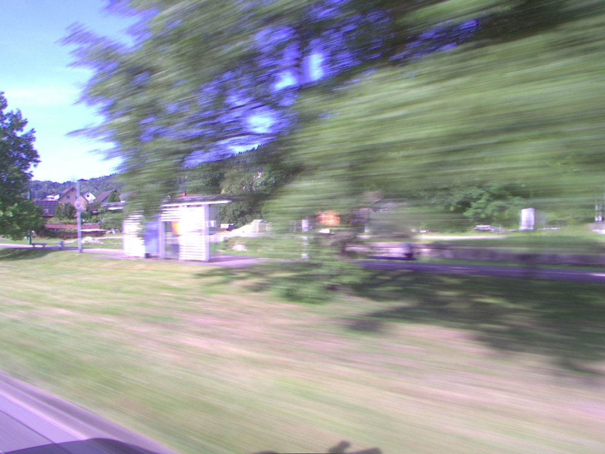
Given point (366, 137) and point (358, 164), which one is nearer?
point (366, 137)

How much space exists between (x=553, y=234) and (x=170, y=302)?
812cm

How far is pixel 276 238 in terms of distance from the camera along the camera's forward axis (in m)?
4.48

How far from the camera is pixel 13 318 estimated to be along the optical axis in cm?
638

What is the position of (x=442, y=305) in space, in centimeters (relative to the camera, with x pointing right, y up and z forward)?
(318, -171, 841)

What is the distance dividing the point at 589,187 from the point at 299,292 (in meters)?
7.03

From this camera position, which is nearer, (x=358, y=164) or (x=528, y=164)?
(x=528, y=164)

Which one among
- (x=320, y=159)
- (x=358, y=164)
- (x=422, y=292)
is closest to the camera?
(x=320, y=159)

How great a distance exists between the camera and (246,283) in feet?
36.9

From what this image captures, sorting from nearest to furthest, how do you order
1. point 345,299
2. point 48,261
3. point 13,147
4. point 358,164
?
point 358,164 < point 345,299 < point 48,261 < point 13,147

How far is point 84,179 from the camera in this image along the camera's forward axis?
24.1 m

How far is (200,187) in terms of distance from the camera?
21.0ft

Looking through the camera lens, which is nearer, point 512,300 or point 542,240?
point 542,240

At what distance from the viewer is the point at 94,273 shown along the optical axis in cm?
1542

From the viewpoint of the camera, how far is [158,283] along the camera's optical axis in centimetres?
1190

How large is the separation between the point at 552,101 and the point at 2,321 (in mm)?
7809

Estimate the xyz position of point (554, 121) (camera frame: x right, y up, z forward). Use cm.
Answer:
(151, 61, 224)

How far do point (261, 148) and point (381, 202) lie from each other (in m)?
6.97

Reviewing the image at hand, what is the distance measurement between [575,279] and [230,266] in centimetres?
1123

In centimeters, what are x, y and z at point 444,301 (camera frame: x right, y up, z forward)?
(333, -169, 868)

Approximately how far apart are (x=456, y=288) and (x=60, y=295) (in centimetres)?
1050

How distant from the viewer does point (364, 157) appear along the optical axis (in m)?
3.36

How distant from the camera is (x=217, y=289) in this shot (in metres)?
10.4
